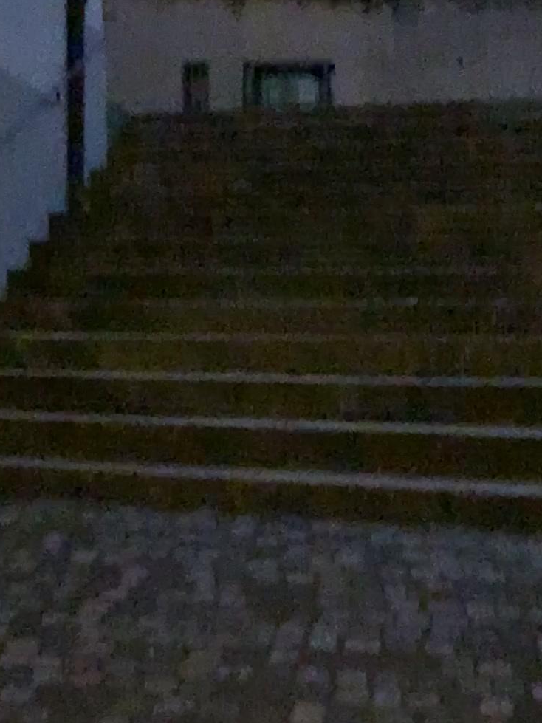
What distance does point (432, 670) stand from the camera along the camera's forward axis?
2.97m

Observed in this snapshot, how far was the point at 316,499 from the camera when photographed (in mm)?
4514

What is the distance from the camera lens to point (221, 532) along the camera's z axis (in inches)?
166

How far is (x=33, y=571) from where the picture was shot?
151 inches

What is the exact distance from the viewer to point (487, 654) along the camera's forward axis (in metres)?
3.07

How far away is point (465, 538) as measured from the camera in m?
4.15

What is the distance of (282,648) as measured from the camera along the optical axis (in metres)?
3.14
